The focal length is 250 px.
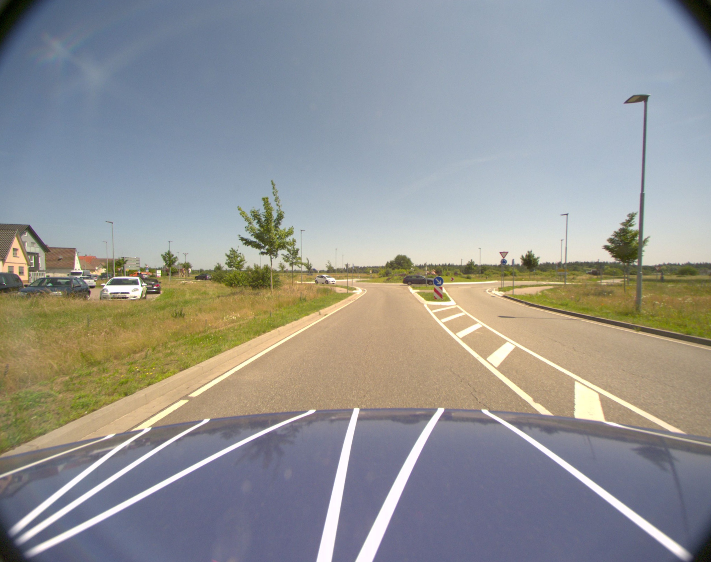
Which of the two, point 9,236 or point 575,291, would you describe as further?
point 9,236

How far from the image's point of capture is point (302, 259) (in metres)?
31.9

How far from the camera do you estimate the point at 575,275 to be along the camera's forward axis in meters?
65.1

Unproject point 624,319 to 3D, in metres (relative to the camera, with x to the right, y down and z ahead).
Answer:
(10.12, 1.34, 9.44)

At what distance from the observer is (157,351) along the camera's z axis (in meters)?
5.40

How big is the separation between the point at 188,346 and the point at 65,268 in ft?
264

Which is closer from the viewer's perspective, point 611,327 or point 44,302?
point 611,327

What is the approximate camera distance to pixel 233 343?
238 inches

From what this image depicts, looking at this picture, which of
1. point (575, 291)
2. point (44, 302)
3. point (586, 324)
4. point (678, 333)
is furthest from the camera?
point (575, 291)

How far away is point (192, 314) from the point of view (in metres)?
9.19

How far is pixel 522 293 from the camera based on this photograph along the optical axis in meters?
23.1

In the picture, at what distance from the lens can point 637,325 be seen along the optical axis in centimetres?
843

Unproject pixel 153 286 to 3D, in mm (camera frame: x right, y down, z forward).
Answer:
(-17799, 210, 21804)

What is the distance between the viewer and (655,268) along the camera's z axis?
30256mm

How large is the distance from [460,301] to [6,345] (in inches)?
705

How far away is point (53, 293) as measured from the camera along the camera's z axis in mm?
10844

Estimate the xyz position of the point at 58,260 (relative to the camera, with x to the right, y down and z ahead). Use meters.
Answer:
(-68.14, -5.42, 56.94)

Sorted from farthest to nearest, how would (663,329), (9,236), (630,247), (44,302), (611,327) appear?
(9,236) > (630,247) > (44,302) > (611,327) > (663,329)

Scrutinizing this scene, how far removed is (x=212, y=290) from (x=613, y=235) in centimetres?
3258

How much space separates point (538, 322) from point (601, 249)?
513 inches

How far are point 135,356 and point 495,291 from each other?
26.2m

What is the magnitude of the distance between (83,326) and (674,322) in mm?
17772
